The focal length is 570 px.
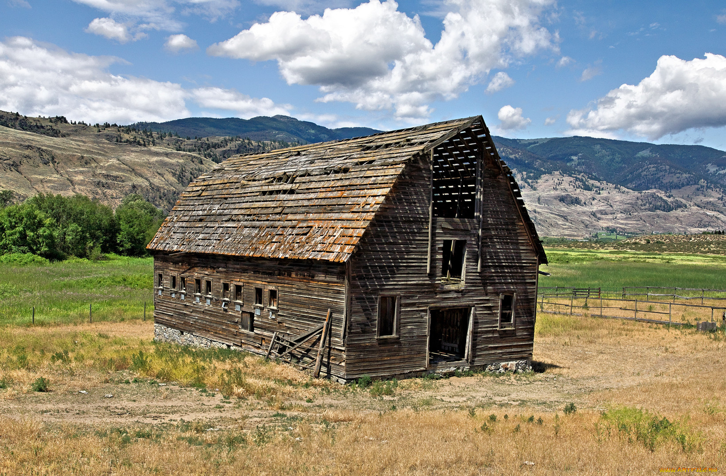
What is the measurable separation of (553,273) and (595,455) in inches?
2385

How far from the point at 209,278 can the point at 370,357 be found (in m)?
8.90

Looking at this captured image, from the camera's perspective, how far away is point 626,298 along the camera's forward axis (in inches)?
1826

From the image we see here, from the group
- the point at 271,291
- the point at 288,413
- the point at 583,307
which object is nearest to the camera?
the point at 288,413

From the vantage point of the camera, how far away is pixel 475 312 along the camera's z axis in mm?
20391

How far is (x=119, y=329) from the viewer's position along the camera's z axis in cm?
2938

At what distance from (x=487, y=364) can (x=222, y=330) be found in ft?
34.1

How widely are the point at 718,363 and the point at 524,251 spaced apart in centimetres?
913

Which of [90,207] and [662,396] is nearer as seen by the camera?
[662,396]

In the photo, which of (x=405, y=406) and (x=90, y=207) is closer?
(x=405, y=406)

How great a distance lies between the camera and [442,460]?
995 cm

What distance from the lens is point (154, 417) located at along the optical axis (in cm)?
1298

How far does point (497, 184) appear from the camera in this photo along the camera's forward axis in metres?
21.1

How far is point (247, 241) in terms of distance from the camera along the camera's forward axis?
21.3 m

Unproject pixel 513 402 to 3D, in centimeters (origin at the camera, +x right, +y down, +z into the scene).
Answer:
(432, 472, 1644)

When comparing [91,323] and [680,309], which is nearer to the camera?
[91,323]

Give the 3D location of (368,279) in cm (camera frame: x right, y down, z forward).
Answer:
(19, 130, 1781)

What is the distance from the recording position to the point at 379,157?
20.0 meters

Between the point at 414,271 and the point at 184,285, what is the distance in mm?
11699

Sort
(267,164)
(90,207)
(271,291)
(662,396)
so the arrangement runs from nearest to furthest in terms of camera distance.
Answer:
(662,396), (271,291), (267,164), (90,207)

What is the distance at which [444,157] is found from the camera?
66.6ft

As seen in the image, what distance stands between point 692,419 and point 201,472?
1121cm

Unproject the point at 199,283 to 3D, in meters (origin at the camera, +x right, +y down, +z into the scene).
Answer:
(-6.95, 1.93, 24.41)
